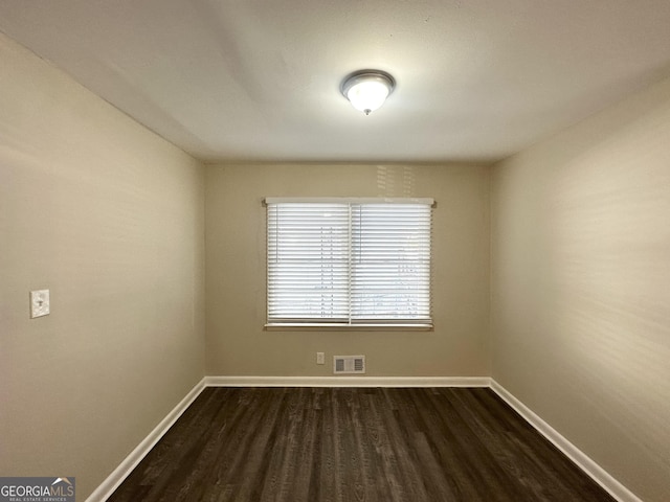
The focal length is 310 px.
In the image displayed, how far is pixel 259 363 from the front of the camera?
130 inches

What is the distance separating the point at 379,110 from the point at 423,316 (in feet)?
7.14

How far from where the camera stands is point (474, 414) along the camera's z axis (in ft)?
9.07

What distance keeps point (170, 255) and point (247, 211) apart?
939 mm

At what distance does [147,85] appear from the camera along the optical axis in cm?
166

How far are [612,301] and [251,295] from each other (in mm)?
2938

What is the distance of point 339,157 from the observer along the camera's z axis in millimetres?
3061

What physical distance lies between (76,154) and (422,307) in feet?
10.0

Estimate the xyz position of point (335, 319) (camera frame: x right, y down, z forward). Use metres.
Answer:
(0.01, 0.73, 3.31)

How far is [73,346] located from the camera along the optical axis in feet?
5.30

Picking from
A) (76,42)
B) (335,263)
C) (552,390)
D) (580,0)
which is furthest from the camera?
(335,263)

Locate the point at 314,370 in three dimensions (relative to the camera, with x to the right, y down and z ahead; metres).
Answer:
(-0.22, 1.27, 3.30)

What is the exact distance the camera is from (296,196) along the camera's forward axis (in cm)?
328

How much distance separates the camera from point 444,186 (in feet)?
10.8

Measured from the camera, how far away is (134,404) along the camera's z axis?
2115mm

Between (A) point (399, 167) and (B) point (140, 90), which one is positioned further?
(A) point (399, 167)

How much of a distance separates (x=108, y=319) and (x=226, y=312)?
1.48 m

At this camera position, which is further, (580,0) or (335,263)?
(335,263)

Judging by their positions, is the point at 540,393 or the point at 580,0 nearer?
the point at 580,0

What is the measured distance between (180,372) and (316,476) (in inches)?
60.4

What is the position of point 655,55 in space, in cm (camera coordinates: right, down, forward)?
(143, -87, 139)

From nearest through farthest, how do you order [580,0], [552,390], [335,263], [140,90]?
[580,0] → [140,90] → [552,390] → [335,263]

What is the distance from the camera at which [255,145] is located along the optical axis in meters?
2.71
